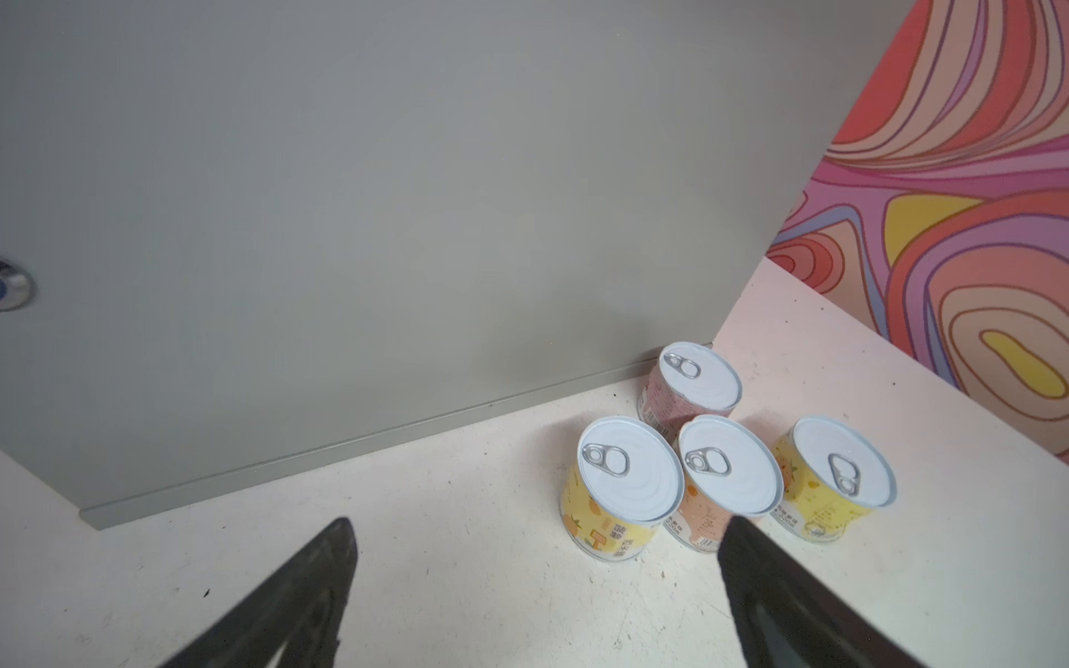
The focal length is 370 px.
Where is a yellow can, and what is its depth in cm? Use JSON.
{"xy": [837, 474], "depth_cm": 28.3}
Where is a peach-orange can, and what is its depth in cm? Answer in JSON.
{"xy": [732, 476], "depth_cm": 26.7}
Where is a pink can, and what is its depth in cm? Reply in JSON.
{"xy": [692, 383], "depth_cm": 32.7}
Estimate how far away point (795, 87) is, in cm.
24.5
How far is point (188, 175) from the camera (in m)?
0.146
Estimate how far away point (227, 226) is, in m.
0.162
